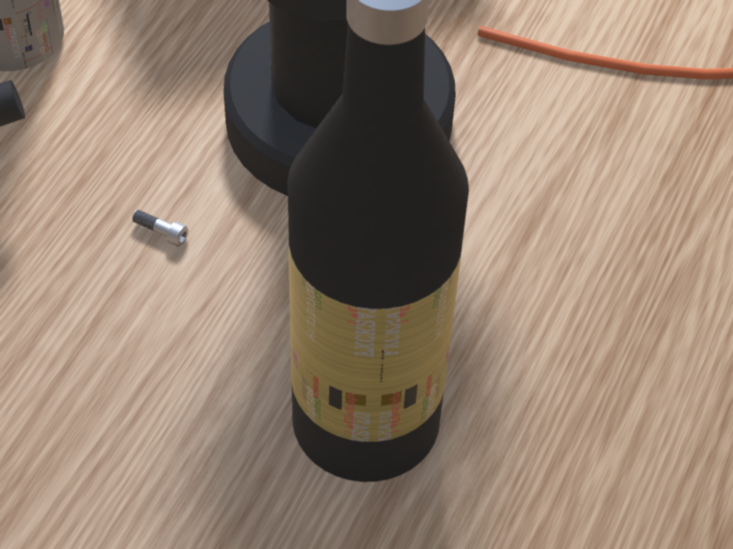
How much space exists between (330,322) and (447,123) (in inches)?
9.45

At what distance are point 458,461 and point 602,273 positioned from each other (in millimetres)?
146

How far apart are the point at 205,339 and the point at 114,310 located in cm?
5.3

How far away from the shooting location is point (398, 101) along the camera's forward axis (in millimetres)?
595

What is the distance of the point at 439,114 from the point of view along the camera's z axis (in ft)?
2.904

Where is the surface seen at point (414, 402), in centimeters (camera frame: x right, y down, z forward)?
(2.3, 6.0, 73.5)

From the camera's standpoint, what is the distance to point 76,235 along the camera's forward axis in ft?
2.858

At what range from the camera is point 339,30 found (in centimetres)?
81.2

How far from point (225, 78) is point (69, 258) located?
139 millimetres

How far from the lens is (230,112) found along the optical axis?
886 mm

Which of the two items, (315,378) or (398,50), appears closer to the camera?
(398,50)

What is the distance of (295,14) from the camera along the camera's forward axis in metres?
0.814

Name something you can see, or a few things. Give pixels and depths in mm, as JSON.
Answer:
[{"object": "bolt", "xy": [162, 227], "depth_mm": 864}]

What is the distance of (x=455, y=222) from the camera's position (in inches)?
25.39

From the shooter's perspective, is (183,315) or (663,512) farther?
(183,315)

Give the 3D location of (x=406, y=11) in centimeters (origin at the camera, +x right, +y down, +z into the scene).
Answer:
(1.4, -9.4, 55.8)

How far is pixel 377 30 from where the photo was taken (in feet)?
1.852

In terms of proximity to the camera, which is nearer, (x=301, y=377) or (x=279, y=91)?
(x=301, y=377)
